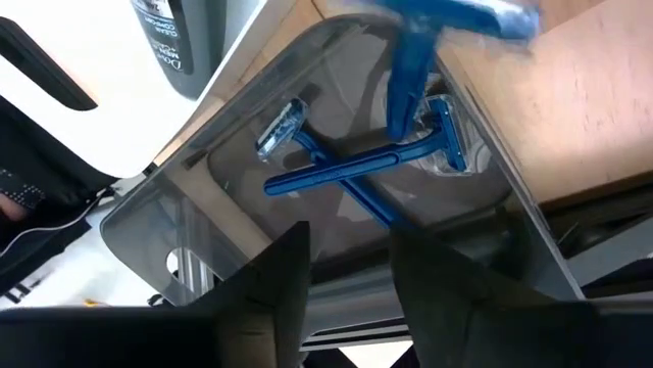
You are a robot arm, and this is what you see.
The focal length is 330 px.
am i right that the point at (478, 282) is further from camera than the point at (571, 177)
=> No
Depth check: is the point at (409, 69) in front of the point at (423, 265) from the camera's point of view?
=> No
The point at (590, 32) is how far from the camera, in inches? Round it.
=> Roughly 5 inches
